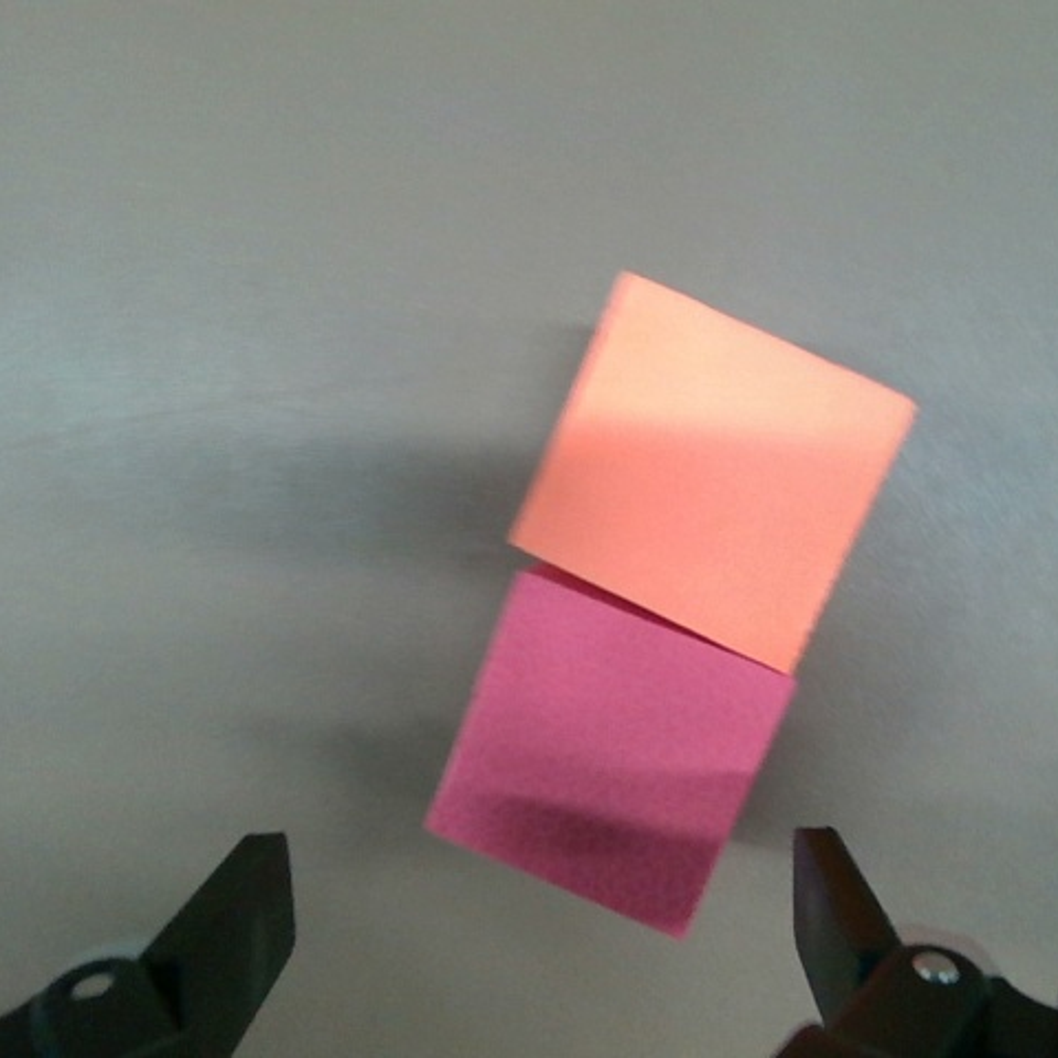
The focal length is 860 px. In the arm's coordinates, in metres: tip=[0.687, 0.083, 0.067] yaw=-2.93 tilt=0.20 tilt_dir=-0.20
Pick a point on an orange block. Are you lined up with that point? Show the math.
Orange block: at (710, 474)
Going straight down, the gripper lands at: (559, 818)
Offset right in the picture ≈ 0.032 m
Offset up in the picture ≈ 0.070 m
Picture right, in the arm's axes = (cos(yaw), sin(yaw)) = (cos(-2.93), sin(-2.93)) = (-0.978, -0.210)
Picture up, in the arm's axes = (-sin(yaw), cos(yaw)) = (0.210, -0.978)
Move = offset right × picture right + offset up × picture up = 0.032 × (-0.978, -0.210) + 0.070 × (0.210, -0.978) = (-0.017, -0.075) m
Target = tip + move = (0.687, 0.083) + (-0.017, -0.075) = (0.670, 0.008) m
Length of the move = √((-0.017)² + (-0.075)²) = 0.077 m
Lined up (within 0.02 m)? 0.077 ≥ 0.02, so no
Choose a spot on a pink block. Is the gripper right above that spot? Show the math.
Pink block: at (618, 732)
Going straight down, the gripper lands at: (559, 818)
Offset right in the picture ≈ 0.013 m
Offset up in the picture ≈ 0.019 m
Picture right, in the arm's axes = (cos(yaw), sin(yaw)) = (cos(-2.93), sin(-2.93)) = (-0.978, -0.210)
Picture up, in the arm's axes = (-sin(yaw), cos(yaw)) = (0.210, -0.978)
Move = offset right × picture right + offset up × picture up = 0.013 × (-0.978, -0.210) + 0.019 × (0.210, -0.978) = (-0.009, -0.021) m
Target = tip + move = (0.687, 0.083) + (-0.009, -0.021) = (0.678, 0.062) m
Length of the move = √((-0.009)² + (-0.021)²) = 0.023 m
Lined up (within 0.02 m)? 0.023 ≥ 0.02, so no
